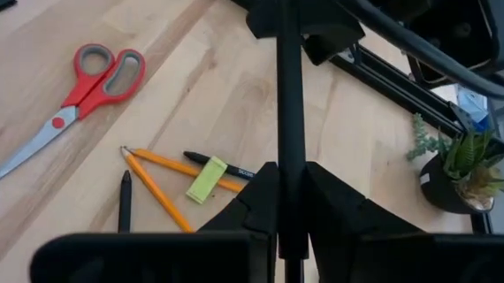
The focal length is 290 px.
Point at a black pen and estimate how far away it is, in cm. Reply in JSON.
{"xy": [195, 157], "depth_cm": 31.0}
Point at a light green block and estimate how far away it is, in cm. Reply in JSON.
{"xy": [205, 181], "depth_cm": 29.7}
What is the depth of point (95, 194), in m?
0.260
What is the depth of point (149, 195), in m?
0.278
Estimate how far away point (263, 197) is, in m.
0.075
